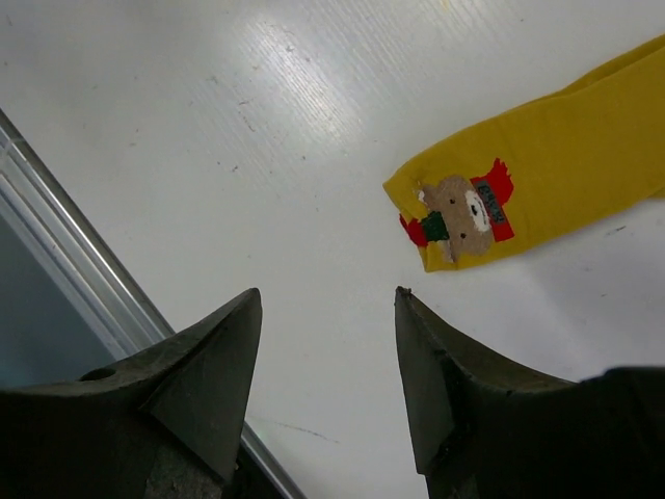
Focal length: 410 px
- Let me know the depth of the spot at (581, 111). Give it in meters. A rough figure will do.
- About 0.22 m.
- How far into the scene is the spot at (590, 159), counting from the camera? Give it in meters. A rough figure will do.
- About 0.23 m.
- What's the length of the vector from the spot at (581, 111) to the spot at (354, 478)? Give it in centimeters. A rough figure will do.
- About 36 cm.
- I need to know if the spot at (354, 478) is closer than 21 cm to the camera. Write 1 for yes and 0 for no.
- 0
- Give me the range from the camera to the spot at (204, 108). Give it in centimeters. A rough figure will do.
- About 32 cm.
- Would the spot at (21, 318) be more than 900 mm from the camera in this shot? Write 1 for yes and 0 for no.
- 0
